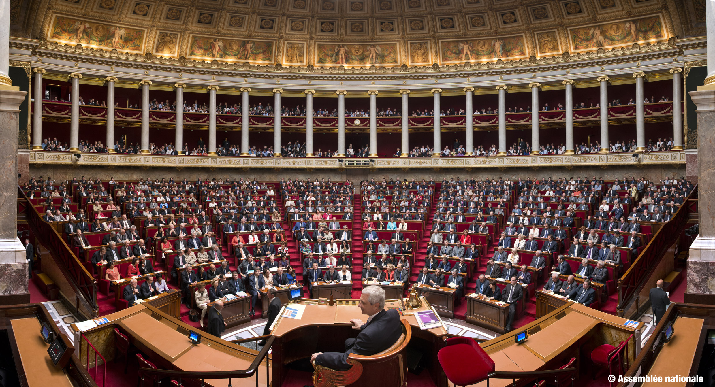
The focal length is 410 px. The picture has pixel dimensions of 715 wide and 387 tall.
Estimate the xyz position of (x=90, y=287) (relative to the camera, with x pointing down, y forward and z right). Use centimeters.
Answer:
(226, 995, -642)

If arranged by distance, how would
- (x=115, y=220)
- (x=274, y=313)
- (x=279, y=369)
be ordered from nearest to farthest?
1. (x=279, y=369)
2. (x=274, y=313)
3. (x=115, y=220)

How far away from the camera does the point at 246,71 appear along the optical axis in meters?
26.1

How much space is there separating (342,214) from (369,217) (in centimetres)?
168

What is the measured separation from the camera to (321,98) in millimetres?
30625

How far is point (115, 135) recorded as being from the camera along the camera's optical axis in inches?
1062

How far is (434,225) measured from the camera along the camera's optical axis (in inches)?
648

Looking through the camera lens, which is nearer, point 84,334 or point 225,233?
point 84,334

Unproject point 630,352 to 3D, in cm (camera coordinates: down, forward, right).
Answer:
(208, 541, 357)

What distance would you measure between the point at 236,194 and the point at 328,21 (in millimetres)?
13566

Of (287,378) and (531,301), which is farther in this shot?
(531,301)

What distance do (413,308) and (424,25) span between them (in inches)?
954

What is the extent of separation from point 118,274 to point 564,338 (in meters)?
10.2

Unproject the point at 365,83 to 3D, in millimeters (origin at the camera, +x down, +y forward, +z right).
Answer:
(-7190, 27156, 539)

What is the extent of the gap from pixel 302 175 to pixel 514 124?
14.1m

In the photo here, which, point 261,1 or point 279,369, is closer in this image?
point 279,369

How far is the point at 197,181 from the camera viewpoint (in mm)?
23312

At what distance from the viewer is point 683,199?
1486 cm

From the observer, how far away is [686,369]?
14.2 feet

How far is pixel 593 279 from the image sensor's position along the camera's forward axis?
10.7m

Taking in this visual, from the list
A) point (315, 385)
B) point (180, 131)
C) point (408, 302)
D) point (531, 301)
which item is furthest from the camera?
point (180, 131)

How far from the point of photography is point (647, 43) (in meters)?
23.1

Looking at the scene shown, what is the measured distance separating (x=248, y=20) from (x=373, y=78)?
28.6 ft
